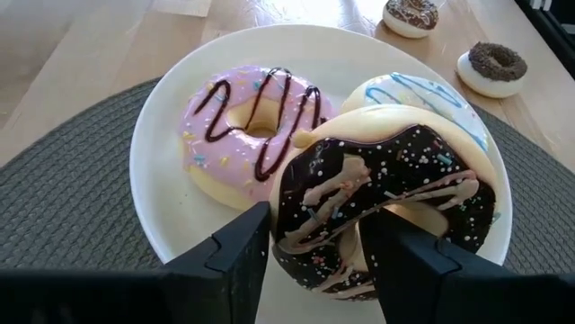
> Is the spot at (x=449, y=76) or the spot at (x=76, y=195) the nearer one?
the spot at (x=76, y=195)
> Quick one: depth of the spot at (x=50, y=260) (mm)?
~129 millimetres
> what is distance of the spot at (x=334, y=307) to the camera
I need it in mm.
~116 millimetres
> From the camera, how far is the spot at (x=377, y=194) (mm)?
~82 millimetres
